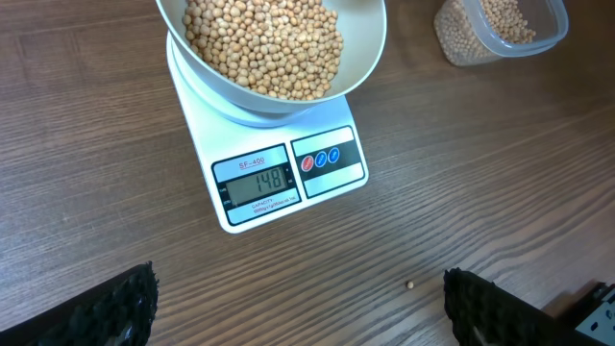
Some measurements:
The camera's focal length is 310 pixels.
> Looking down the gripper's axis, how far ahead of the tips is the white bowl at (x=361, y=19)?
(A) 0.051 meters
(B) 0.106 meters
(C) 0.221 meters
C
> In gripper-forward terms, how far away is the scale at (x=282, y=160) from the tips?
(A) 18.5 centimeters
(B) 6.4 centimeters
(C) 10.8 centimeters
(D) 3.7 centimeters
A
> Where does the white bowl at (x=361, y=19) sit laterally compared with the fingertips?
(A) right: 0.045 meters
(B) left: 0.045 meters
A
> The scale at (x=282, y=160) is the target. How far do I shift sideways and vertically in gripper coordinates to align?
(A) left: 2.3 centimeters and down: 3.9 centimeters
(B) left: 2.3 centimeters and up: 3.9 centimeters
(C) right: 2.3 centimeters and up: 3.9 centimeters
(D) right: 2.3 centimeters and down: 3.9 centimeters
A
